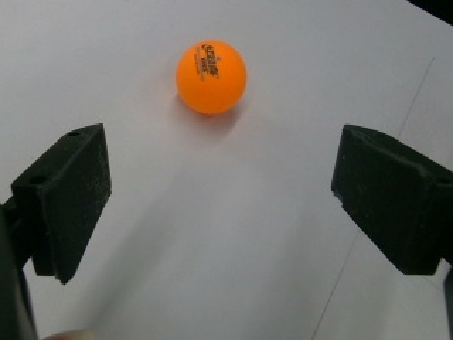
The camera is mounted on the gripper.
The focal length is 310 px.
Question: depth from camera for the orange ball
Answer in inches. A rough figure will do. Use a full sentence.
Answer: Judging by eye, the orange ball is 6 inches from the camera.

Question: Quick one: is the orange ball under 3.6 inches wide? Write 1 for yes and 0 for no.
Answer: 1

